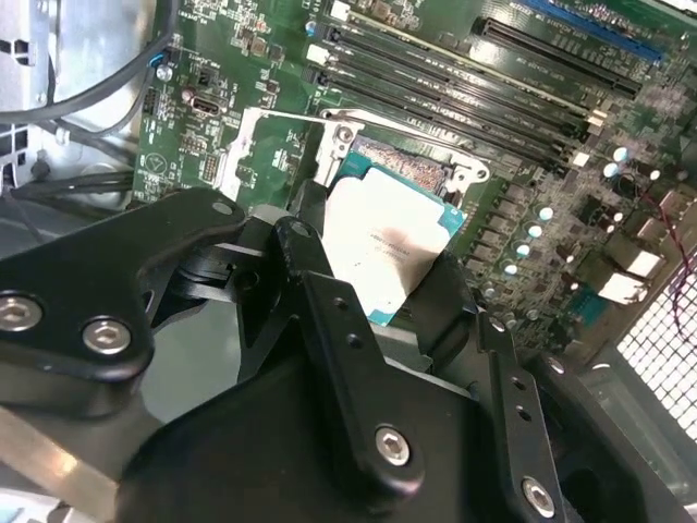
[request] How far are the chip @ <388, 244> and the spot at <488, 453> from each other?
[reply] 8 cm
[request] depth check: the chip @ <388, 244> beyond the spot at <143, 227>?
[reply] yes
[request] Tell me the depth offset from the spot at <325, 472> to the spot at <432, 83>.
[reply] 17 cm
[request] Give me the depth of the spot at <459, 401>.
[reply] 9 cm
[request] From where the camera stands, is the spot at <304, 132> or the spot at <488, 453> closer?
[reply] the spot at <488, 453>
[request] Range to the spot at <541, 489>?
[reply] 7 cm
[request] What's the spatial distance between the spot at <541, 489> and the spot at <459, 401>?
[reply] 2 cm
